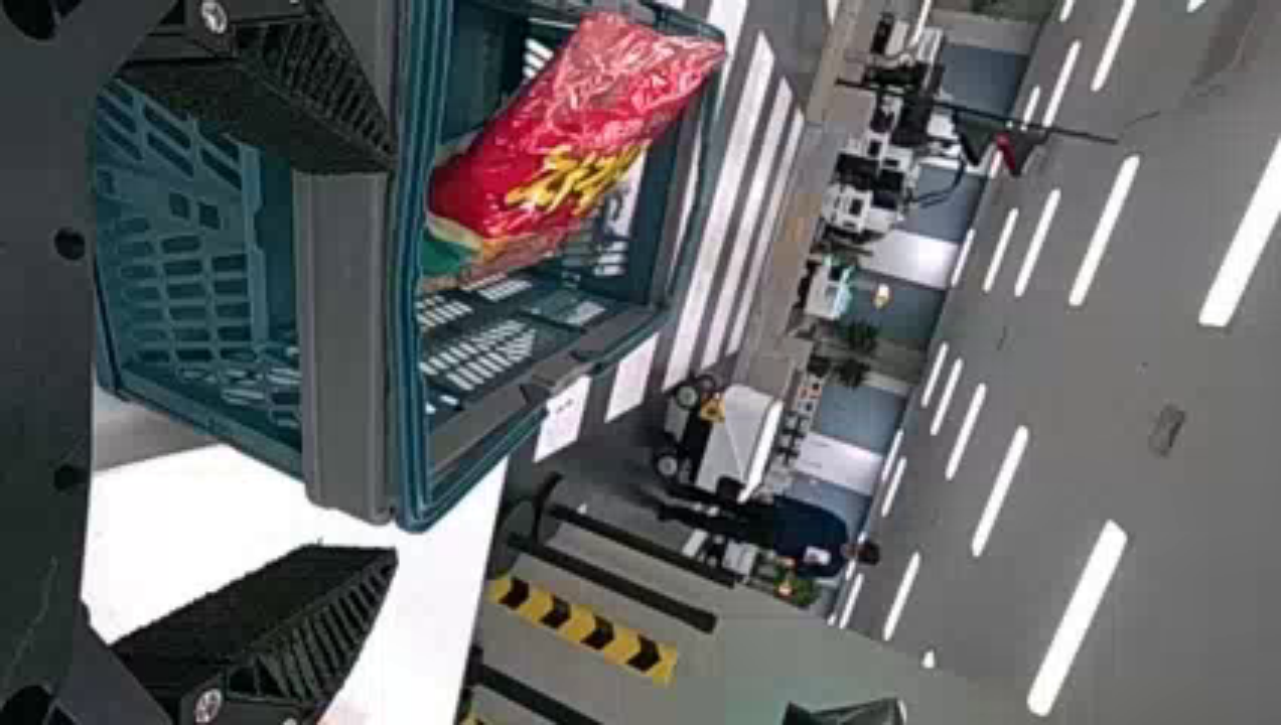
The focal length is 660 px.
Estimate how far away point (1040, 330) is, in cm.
637.6
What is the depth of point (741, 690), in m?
2.396
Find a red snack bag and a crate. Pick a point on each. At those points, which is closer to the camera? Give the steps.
Red snack bag: at (518, 188), depth: about 32.2 cm
Crate: at (376, 385), depth: about 21.7 cm
Comparison: 21.7 < 32.2
Closer: crate
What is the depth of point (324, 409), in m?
0.226
